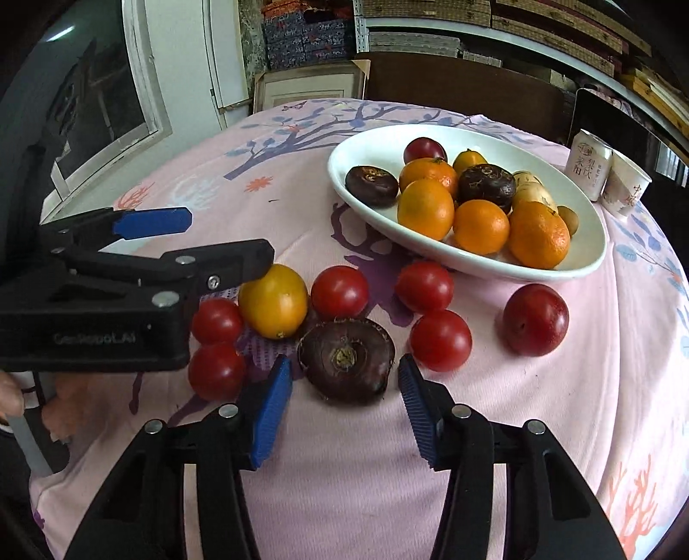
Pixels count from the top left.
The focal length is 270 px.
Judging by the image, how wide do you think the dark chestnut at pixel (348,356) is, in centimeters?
I'd estimate 4.1cm.
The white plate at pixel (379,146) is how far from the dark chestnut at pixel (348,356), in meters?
Best guess: 0.233m.
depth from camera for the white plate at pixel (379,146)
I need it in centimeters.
About 25.0cm from the camera.
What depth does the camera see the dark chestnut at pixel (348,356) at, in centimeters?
Looks like 11.0cm.
